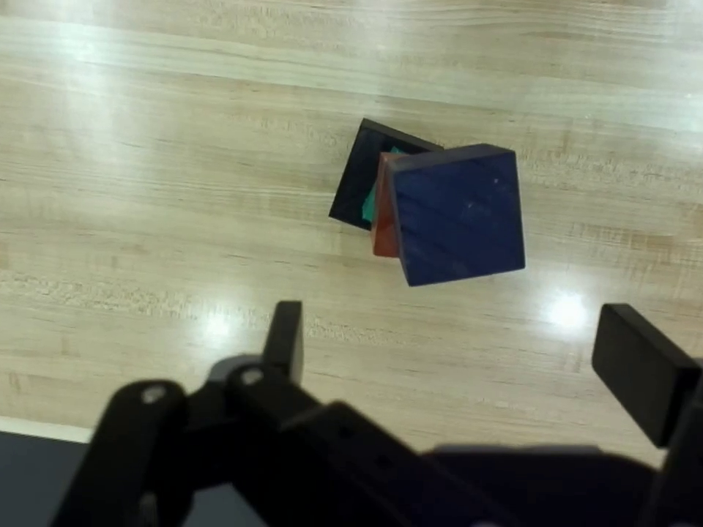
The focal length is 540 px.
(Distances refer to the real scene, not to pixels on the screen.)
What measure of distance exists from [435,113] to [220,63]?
0.169 meters

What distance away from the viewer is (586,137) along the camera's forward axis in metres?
0.408

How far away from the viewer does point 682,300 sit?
0.442 meters

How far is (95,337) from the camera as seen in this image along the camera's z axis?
496 mm

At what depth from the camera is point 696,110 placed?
0.396 m

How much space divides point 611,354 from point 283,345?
9.2 centimetres

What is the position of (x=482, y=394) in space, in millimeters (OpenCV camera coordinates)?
(118, 119, 484)

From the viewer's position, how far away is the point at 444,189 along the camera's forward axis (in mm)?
219

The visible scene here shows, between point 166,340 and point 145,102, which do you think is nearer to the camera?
point 145,102

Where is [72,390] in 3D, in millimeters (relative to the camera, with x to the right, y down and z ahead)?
(-267, 122, 515)

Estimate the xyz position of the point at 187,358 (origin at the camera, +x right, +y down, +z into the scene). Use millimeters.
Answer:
(-152, 87, 495)

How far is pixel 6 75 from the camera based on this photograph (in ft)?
1.404

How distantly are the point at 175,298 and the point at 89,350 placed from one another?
10.4cm

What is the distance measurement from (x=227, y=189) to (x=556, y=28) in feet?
0.912

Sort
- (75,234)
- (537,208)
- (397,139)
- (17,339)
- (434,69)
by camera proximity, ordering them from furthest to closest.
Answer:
(17,339) > (75,234) > (537,208) > (434,69) > (397,139)

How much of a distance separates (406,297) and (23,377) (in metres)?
0.373

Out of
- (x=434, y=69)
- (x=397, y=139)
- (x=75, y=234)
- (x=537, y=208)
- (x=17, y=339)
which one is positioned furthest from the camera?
(x=17, y=339)

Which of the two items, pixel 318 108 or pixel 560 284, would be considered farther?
pixel 560 284

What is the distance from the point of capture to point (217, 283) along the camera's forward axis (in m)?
0.470

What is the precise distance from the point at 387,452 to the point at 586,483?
3.3 centimetres

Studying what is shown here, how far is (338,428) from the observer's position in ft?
0.296

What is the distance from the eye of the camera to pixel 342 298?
465 mm
